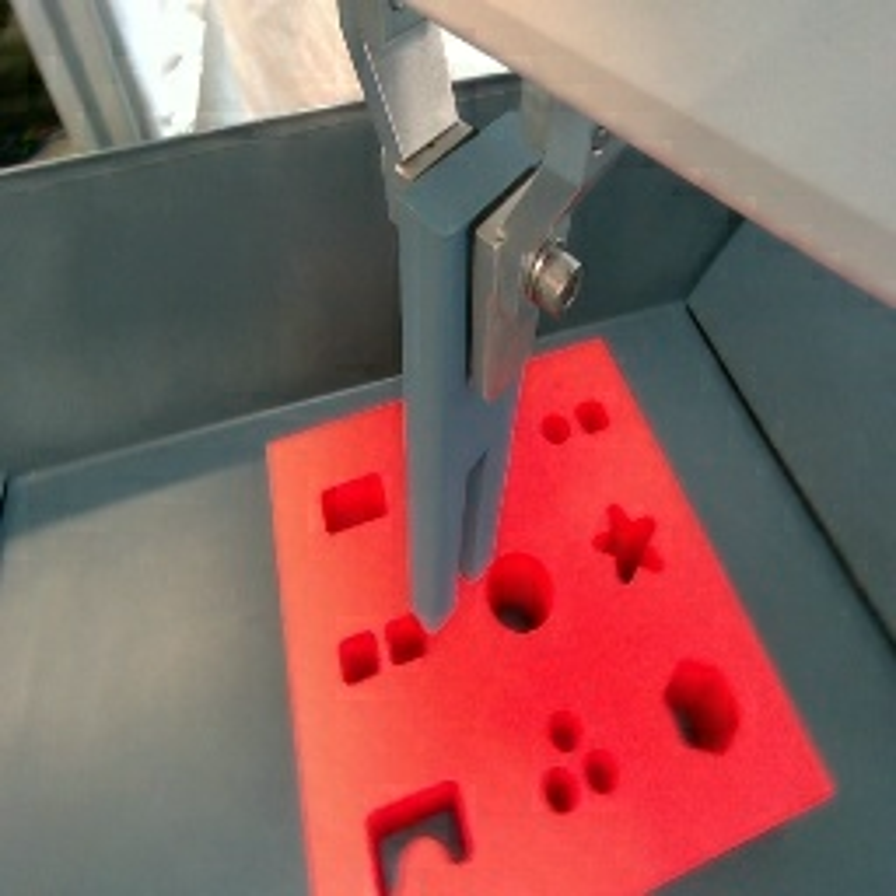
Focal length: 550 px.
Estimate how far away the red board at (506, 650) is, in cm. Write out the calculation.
Real size ≈ 23.1 cm
Edge pixels: (295, 716), (730, 581)
Size in the image = √((730 - 295)² + (716 - 581)²) = 455 px
Distance from the camera = focal length · real size / size in the image = 550 · 23.1 / 455 = 27.9 cm
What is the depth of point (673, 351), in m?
0.437
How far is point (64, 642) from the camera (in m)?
0.332
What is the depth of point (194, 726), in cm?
30.8
